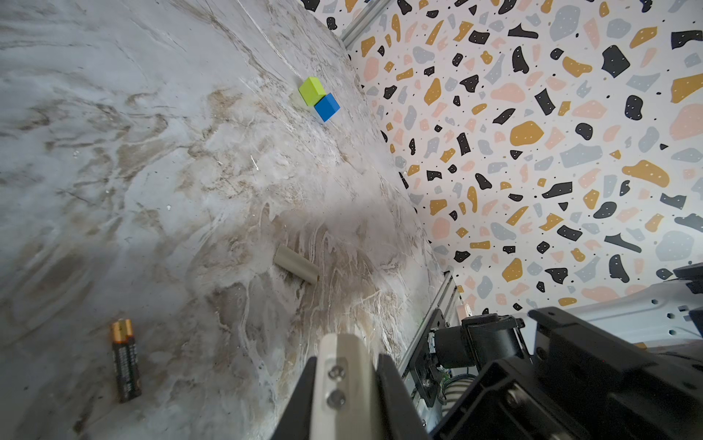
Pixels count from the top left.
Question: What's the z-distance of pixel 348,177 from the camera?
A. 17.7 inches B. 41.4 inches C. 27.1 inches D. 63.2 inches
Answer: A.

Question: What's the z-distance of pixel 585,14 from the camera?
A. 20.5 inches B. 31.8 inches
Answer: A.

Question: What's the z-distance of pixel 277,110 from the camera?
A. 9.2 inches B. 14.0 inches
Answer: B.

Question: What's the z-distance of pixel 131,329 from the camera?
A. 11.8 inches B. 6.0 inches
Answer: B.

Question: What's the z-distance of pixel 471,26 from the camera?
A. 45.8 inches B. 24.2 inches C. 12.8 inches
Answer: B.

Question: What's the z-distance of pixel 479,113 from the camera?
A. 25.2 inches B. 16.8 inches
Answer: A.

